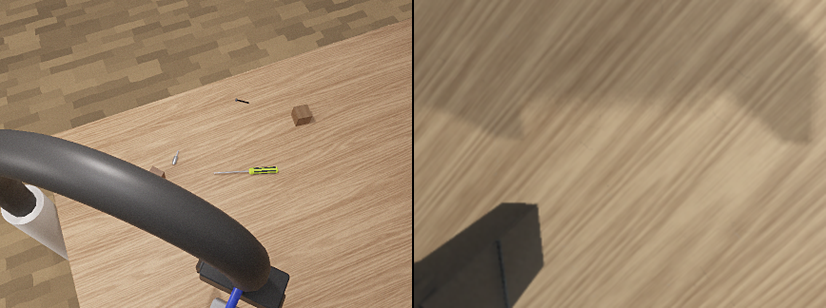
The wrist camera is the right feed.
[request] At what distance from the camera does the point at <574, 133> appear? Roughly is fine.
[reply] Close to 7 inches.
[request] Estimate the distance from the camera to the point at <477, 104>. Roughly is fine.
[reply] The point at <477, 104> sits about 7 inches away.
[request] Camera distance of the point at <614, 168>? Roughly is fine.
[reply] Close to 7 inches.
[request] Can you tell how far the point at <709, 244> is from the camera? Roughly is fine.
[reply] 7 inches or so.
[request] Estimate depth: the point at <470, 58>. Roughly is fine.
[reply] Approximately 7 inches.
